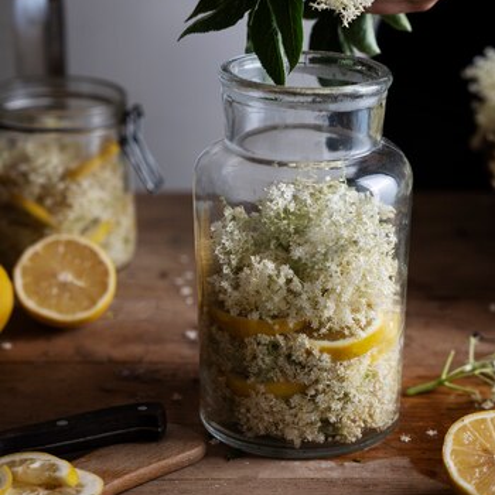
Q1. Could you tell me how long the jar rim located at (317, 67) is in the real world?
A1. 3.6 inches

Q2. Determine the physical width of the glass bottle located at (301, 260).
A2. 4.3 inches

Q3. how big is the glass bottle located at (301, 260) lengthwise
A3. 8.4 inches

